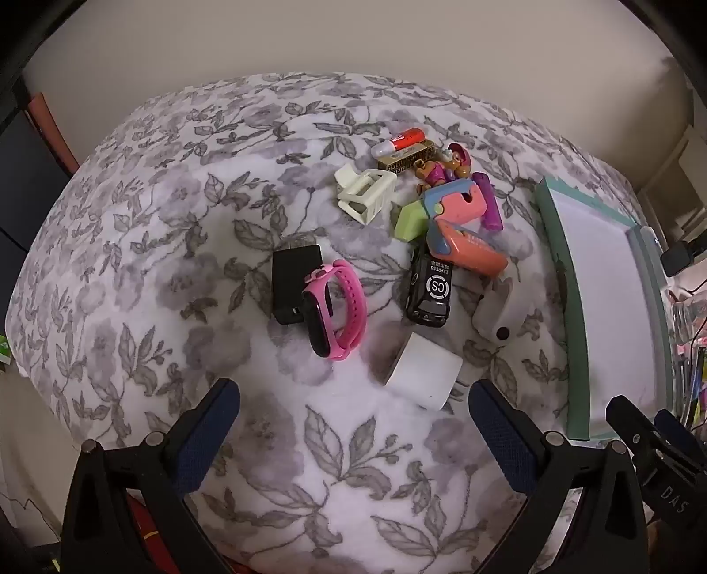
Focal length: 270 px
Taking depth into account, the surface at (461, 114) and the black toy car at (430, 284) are 335 mm apart.
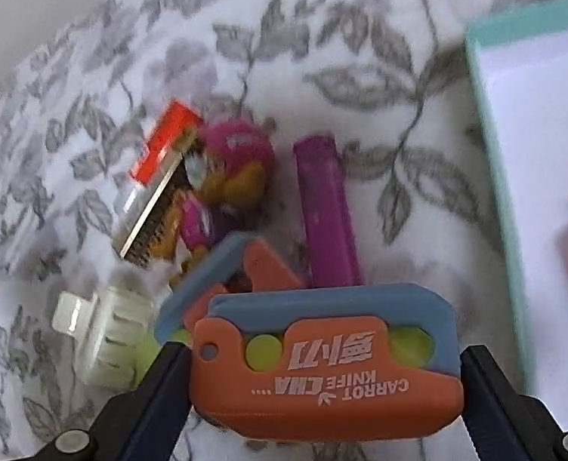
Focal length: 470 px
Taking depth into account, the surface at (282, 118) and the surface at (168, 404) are 166 mm apart.
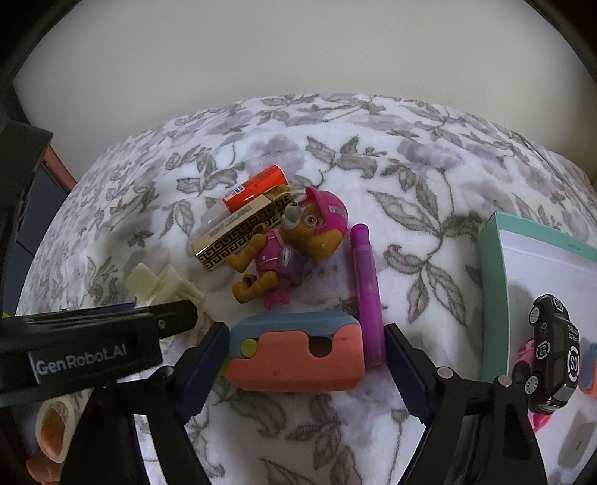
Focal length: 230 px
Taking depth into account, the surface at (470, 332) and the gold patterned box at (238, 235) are 163 mm apart.
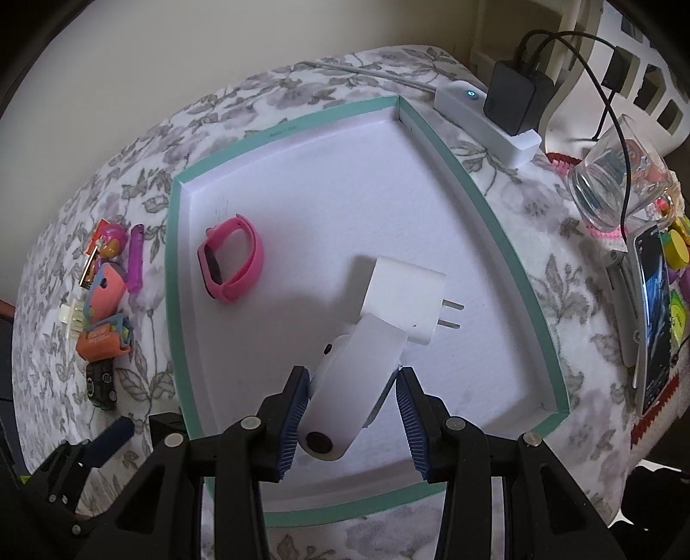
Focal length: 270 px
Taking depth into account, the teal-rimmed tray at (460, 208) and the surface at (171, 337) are 229 mm apart.
